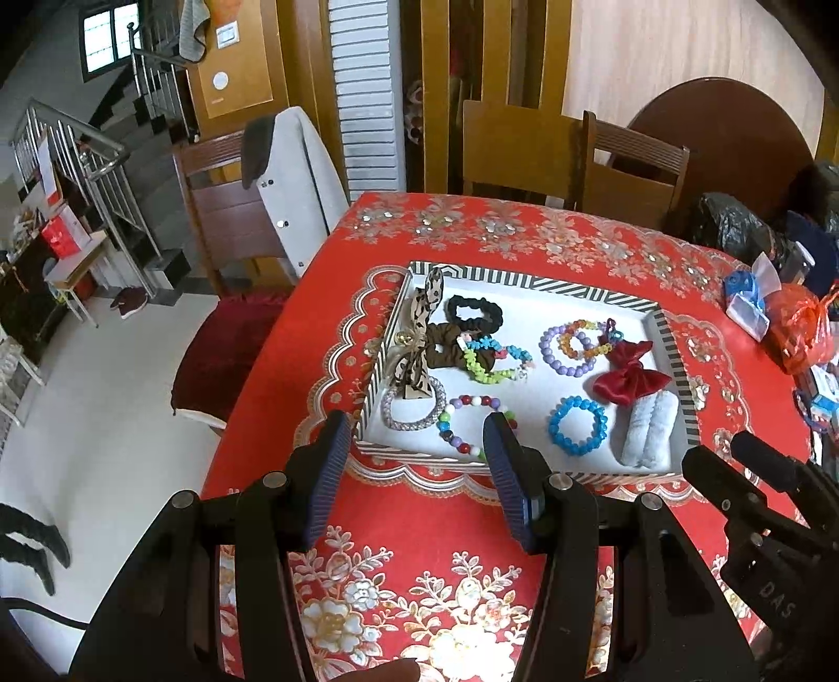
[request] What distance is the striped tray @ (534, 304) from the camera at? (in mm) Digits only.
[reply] 374
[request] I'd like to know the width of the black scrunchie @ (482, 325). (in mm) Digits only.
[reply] 63
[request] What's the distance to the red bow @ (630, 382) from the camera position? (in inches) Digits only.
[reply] 10.7
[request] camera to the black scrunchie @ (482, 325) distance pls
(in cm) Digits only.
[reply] 32.4
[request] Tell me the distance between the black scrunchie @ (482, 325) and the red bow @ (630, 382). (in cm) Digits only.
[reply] 16.8
